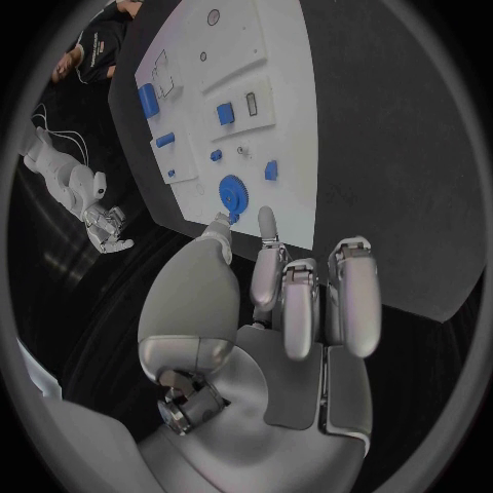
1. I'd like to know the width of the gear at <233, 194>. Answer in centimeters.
4.7 centimeters
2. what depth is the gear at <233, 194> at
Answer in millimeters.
219 millimeters
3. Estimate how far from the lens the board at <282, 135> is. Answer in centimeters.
14.9 centimeters
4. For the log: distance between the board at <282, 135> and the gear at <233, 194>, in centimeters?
10.6 centimeters
